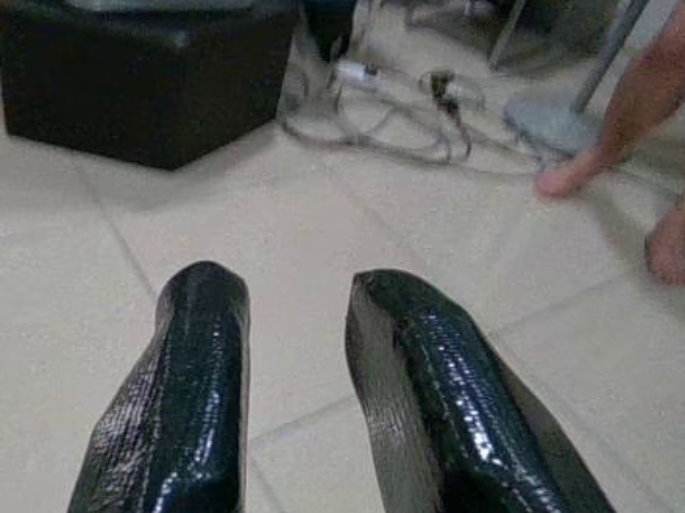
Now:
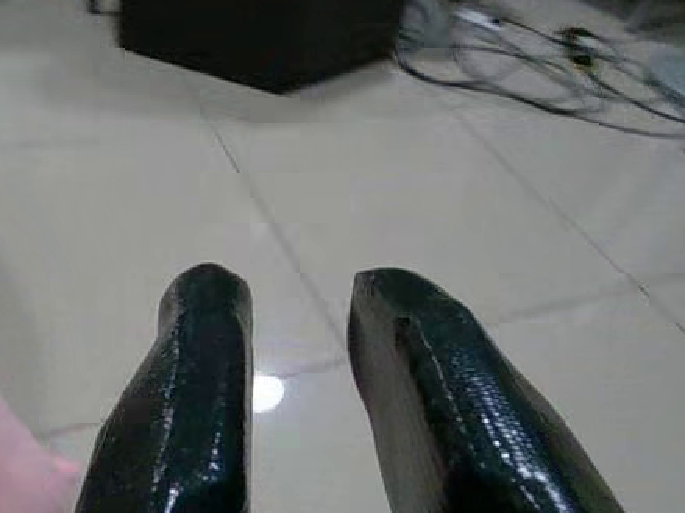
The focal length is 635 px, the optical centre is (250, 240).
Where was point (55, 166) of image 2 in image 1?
out of view
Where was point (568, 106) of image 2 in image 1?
[437, 155]
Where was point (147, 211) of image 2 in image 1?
[45, 314]
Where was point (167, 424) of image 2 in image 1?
on the gripper
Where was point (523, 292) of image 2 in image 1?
hidden
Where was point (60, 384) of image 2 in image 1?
out of view
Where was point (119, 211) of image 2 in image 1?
[18, 317]
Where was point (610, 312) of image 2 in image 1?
hidden
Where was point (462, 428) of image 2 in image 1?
on the gripper
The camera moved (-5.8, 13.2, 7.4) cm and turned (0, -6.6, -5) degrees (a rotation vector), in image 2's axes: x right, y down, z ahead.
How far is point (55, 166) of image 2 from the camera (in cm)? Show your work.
Match in image 1: out of view, so can't triangulate
Depth: about 96.8 cm
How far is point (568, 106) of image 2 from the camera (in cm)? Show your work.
Match in image 1: (437, 155)
Lens distortion: small
With the camera's turn undone = (437, 155) rotated by (0, 6.6, 5) degrees = (527, 172)
Parallax in y = 172 - 106 = 66 px
Pixels from centre = 172 - 240 = -68 px
Depth = (focal length * move down - pixels from centre * move ahead) / parallax = (635 * 13.2 - (-68) * 7.4) / 66 = (8382 - (-503.2)) / 66 = 8885.2 / 66 = 134.6 cm
